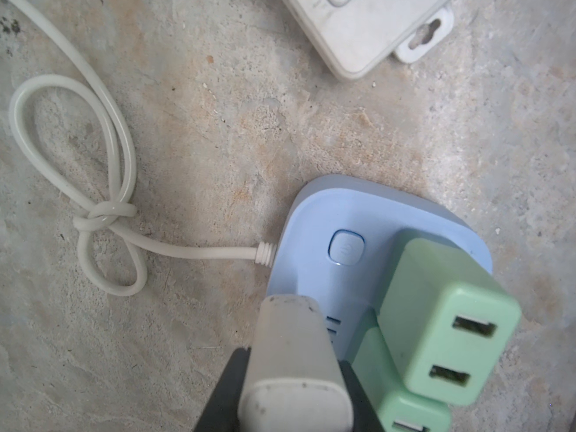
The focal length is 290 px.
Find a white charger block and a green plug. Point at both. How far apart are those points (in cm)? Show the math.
White charger block: pixel (296, 406), depth ≈ 6.4 cm
Green plug: pixel (448, 317), depth ≈ 8.8 cm
Difference across the image ≈ 4.7 cm
Depth difference = 8.8 - 6.4 = 2.4 cm
Distance = √(difference across the image² + depth difference²) = √(4.7² + 2.4²) = 5.3 cm
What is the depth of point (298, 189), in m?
0.161
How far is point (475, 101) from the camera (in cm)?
14.0
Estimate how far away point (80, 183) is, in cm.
17.4
